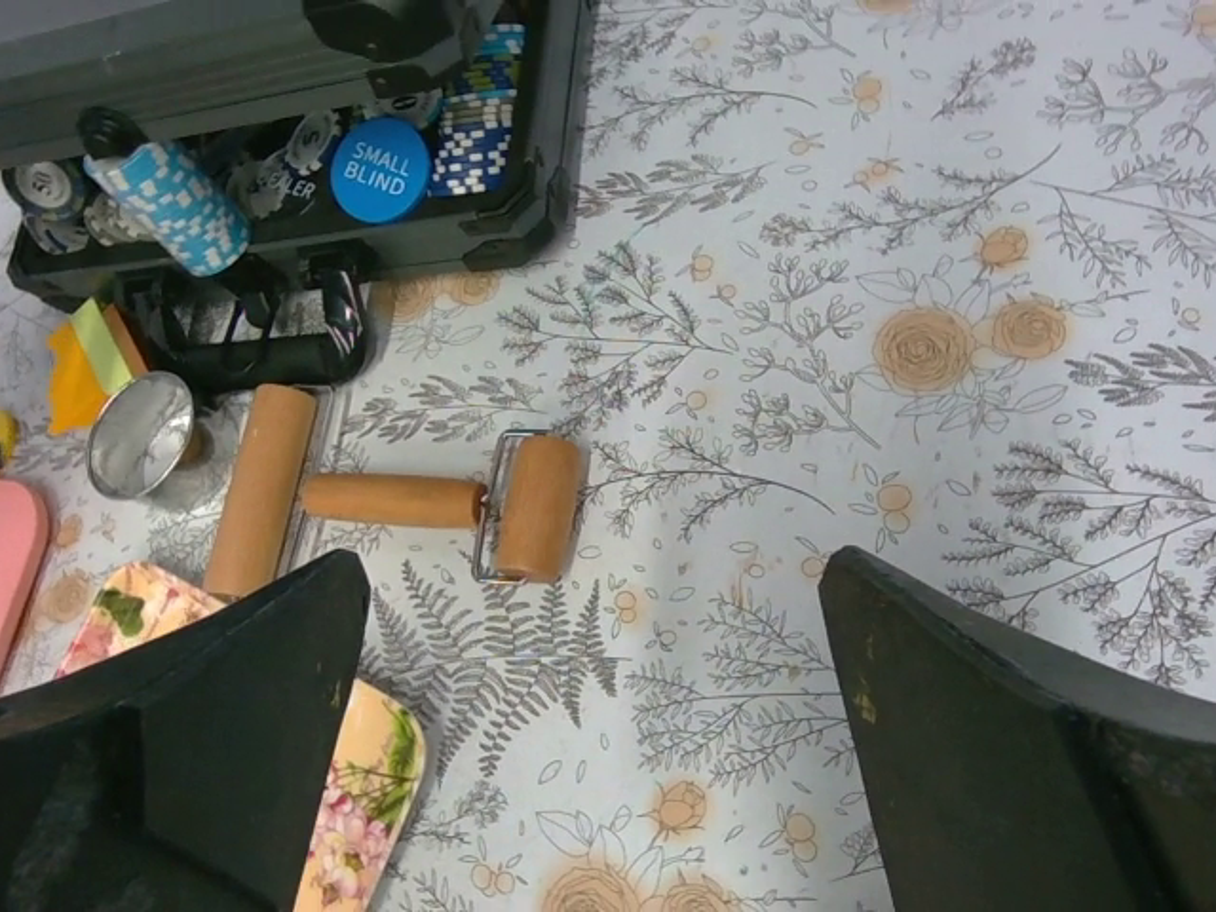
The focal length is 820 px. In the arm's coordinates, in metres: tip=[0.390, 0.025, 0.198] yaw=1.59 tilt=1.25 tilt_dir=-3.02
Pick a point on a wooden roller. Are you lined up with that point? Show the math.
Wooden roller: at (356, 498)
Going straight down, the gripper lands at: (755, 674)
Gap right in the image ≈ -0.172 m
Gap up in the image ≈ 0.083 m
Image right, in the arm's axes = (cos(yaw), sin(yaw)) = (cos(1.59), sin(1.59)) = (-0.019, 1.000)
Image up, in the arm's axes = (-sin(yaw), cos(yaw)) = (-1.000, -0.019)
Move = gap right · image right + gap up · image up = -0.172 · (-0.019, 1.000) + 0.083 · (-1.000, -0.019) = (-0.080, -0.174) m
Target = tip + move = (0.390, 0.025) + (-0.080, -0.174) = (0.310, -0.149) m
Length of the move = √((-0.080)² + (-0.174)²) = 0.192 m
Lined up (within 0.02 m)? 0.192 ≥ 0.02, so no
